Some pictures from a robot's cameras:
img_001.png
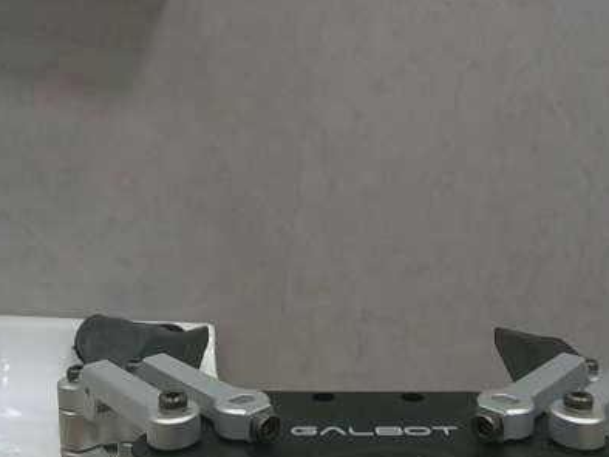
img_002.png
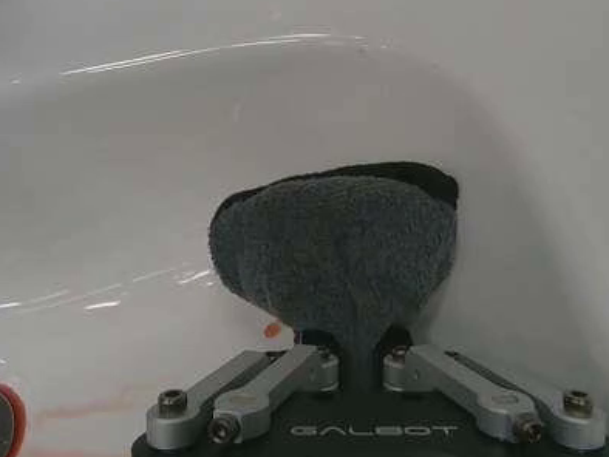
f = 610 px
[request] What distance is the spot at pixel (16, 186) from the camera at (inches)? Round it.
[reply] Around 11 inches.
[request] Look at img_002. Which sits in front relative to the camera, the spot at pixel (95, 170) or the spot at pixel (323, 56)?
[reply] The spot at pixel (323, 56).
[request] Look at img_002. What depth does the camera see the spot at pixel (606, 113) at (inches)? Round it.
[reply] The depth is 8 inches.
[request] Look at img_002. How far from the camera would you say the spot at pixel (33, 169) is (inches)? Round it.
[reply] Looks like 11 inches.
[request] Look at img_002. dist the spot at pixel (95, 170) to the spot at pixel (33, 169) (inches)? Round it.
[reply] Around 1 inch.
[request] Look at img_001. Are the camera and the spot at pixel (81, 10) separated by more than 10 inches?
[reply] Yes
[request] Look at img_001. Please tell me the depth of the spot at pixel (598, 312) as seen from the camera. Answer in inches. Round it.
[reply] Roughly 33 inches.
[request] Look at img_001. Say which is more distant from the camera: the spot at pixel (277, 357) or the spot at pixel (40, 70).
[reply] That would be the spot at pixel (277, 357).
